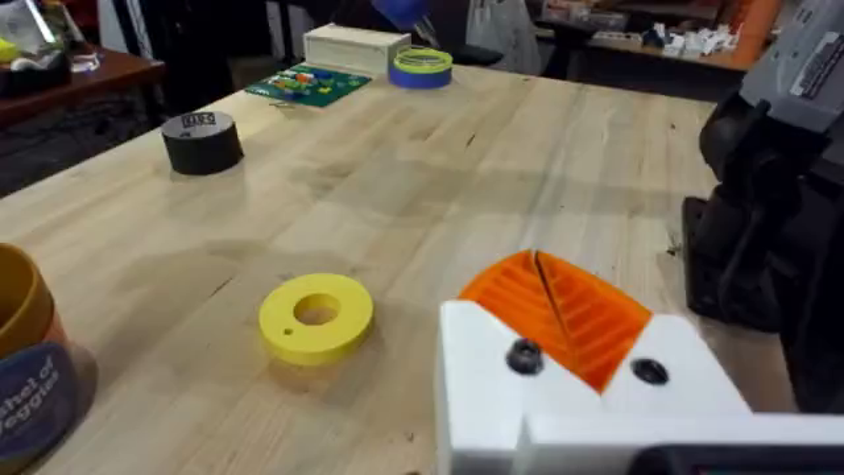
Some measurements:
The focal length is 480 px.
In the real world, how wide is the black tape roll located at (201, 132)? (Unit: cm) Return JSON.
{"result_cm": 8.3}
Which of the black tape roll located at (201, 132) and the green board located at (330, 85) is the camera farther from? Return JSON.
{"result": "green board"}
